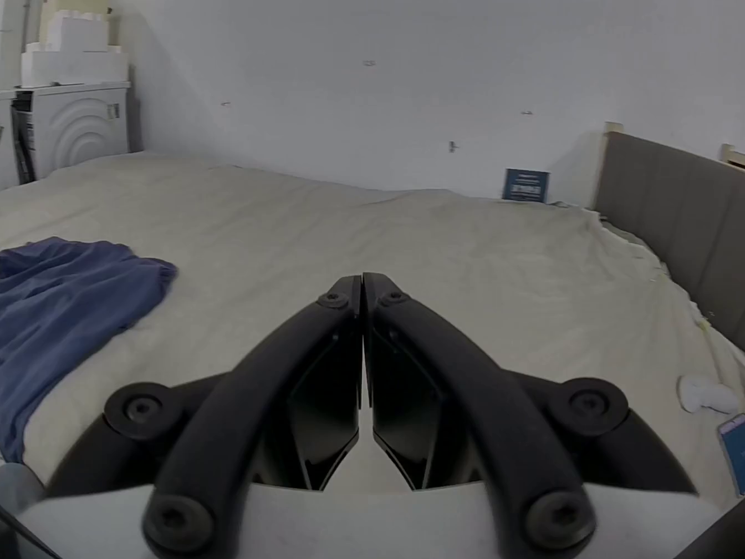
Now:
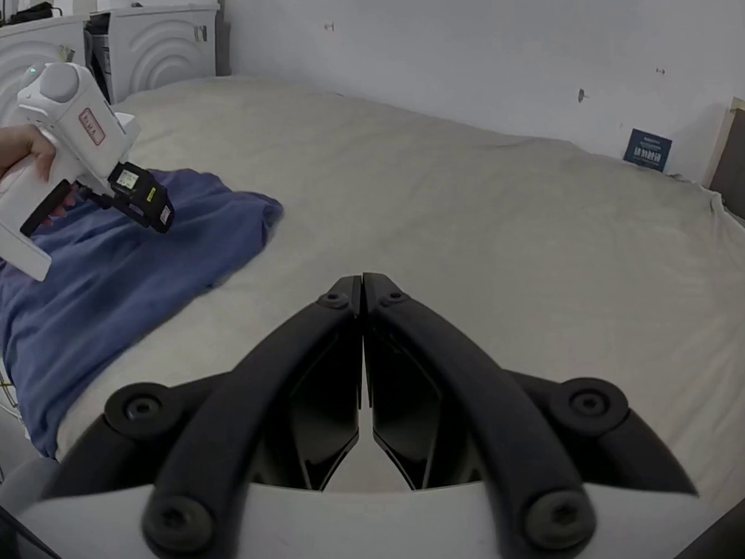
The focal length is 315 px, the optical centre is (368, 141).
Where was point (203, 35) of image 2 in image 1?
[115, 113]
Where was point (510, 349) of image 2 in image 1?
hidden
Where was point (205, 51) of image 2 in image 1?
[118, 128]
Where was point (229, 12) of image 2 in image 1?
[139, 89]
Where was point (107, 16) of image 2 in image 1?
[31, 94]
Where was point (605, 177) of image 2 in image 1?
[476, 217]
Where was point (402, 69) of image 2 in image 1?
[291, 139]
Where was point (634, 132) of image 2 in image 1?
[509, 171]
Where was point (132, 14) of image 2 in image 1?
[52, 92]
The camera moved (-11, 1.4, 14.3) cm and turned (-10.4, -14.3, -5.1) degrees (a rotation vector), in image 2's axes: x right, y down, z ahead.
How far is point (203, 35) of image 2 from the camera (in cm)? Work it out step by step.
Same point in image 1: (115, 113)
Lens distortion: too large to triangulate
Estimated depth ≈ 129.6 cm
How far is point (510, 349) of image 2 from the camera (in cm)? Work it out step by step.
Same point in image 1: hidden, so can't triangulate
Estimated depth ≈ 27.2 cm
